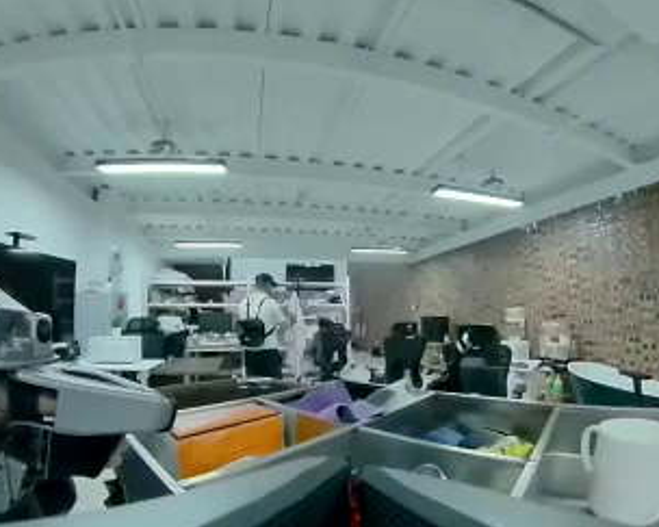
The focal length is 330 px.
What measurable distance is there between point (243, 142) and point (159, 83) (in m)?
1.024

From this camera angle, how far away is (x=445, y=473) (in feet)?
0.902

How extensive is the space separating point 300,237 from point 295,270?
0.519 metres

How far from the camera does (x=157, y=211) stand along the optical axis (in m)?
4.121

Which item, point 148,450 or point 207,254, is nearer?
point 148,450

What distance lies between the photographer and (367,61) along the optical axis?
1.929 metres

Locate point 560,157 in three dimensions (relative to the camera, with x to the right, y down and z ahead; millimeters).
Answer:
(2375, -1176, 2898)

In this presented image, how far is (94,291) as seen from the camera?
3000 mm

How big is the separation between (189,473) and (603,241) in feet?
13.379

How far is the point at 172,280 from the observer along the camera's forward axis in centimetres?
431.5

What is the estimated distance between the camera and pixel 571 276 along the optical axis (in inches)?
127.74

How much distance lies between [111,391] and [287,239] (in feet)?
15.006

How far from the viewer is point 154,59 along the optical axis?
1.717 metres

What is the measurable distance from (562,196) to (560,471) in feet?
13.393

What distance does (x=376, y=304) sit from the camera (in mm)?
4866

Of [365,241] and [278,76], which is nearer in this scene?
[278,76]

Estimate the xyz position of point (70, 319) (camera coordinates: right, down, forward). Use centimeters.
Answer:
(-223.4, 42.6, 241.5)

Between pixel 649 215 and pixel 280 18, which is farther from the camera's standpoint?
pixel 649 215

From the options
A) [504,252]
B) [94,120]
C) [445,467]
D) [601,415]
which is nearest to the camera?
[445,467]

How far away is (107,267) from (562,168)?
215.41 inches

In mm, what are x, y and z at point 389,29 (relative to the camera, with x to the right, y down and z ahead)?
(327, -1412, 1746)

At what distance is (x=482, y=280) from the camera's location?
445.6 centimetres

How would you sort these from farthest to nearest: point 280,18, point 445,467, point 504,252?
point 504,252 → point 280,18 → point 445,467
